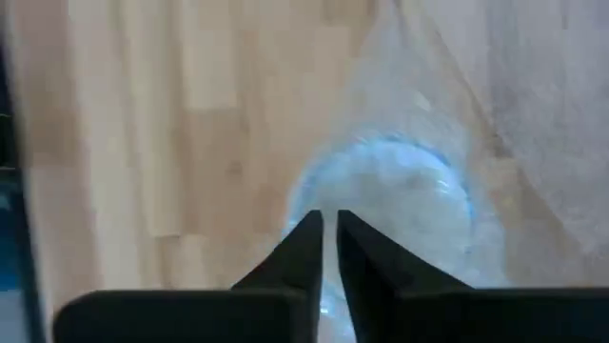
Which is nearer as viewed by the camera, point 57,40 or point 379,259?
point 379,259

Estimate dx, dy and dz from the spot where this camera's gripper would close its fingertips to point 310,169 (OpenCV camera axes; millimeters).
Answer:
(-5, -21, 135)

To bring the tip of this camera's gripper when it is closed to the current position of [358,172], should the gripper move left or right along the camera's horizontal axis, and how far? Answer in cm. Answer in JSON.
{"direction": "right", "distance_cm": 3.2}

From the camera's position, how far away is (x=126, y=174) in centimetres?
24.8

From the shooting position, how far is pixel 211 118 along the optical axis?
24.4 cm

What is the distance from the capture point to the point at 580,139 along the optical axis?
9.39 inches

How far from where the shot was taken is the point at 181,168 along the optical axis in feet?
0.808

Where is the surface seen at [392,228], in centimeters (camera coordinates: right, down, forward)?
(7.0, 4.4, 24.4)

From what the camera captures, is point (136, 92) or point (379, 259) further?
point (136, 92)

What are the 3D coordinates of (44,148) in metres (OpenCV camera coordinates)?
(-0.211, -0.020, 0.248)

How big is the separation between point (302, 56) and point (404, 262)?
0.673 feet

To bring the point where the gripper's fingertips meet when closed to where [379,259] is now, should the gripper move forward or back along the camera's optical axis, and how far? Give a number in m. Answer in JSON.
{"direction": "back", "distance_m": 0.039}

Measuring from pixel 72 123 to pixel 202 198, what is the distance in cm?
12.1

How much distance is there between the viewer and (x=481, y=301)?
0.120ft

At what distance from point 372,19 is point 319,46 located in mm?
46

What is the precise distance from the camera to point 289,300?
0.035 m

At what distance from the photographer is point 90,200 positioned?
0.249 m

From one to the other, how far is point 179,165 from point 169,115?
4.0cm

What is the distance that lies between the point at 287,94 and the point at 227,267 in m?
0.146

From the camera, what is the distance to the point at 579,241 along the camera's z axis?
0.797ft

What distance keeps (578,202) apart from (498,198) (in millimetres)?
63

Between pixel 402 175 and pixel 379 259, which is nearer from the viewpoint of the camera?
pixel 379 259

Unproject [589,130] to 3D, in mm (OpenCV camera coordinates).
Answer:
(223, -33, 238)

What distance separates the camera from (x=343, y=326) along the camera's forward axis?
247 millimetres

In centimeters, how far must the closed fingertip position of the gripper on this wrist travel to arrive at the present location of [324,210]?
13.6
